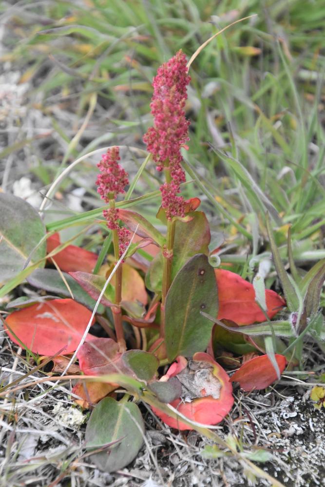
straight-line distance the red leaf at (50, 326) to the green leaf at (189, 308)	8.2 cm
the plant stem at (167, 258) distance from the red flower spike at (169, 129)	7.2 cm
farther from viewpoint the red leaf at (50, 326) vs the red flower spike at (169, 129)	the red leaf
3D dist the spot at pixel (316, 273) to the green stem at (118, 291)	10.7 cm
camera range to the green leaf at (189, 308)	40.1 cm
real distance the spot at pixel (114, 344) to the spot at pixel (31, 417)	5.9 cm
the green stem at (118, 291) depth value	39.7 cm
